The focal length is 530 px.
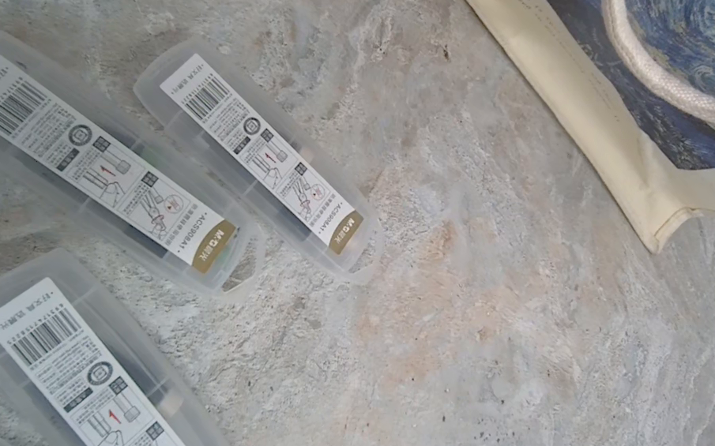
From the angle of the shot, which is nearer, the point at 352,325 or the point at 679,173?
the point at 352,325

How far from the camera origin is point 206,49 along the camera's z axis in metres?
0.25

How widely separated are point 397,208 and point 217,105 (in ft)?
0.36

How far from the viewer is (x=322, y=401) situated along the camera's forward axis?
27.1 cm

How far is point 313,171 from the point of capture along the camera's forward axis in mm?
268

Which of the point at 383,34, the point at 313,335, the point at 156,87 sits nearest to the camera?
the point at 156,87

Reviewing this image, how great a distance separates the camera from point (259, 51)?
28.4 centimetres

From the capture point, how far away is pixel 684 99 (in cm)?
24.6

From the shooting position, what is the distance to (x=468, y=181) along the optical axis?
33.1 cm

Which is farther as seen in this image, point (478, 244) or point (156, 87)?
point (478, 244)

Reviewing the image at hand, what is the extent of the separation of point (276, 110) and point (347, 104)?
49 mm

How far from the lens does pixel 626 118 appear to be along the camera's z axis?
1.108 ft

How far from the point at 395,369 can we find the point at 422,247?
6.5 cm

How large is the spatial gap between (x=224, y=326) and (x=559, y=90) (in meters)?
0.26

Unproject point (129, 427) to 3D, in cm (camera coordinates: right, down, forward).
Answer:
(-8.6, 7.3, 22.1)

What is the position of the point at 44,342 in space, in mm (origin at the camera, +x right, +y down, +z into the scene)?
(-113, 40, 214)

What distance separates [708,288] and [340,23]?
0.38 metres

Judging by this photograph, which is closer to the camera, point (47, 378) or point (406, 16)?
point (47, 378)

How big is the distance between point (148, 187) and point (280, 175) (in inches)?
2.23

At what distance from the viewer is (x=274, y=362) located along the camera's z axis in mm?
264

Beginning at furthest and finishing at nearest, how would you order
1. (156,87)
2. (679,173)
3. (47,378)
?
(679,173) > (156,87) > (47,378)

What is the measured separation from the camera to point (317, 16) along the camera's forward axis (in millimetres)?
302

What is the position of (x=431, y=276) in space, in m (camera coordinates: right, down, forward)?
(0.045, 0.030, 0.309)
